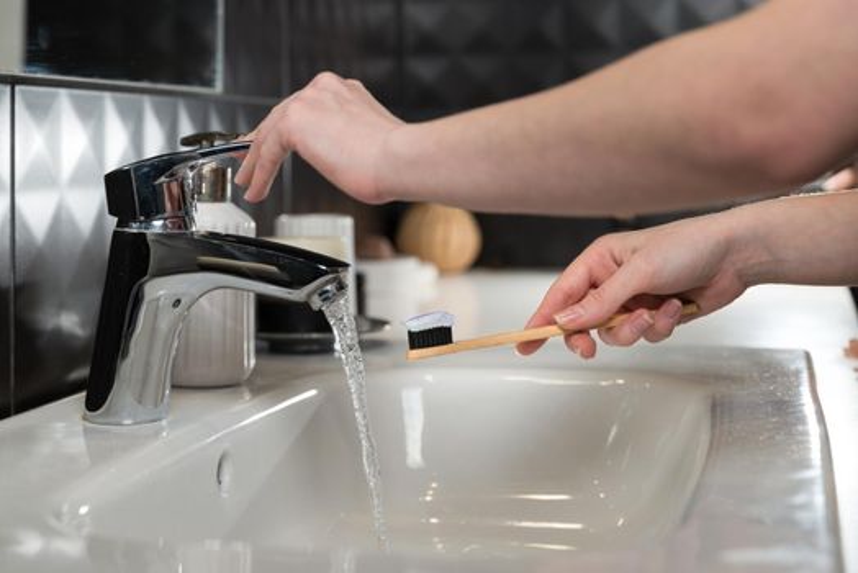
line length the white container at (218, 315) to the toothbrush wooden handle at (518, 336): 9.1 inches
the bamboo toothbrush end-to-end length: 6.7 inches
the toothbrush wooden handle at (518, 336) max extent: 6.7 inches
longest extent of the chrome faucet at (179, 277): 7.3 inches
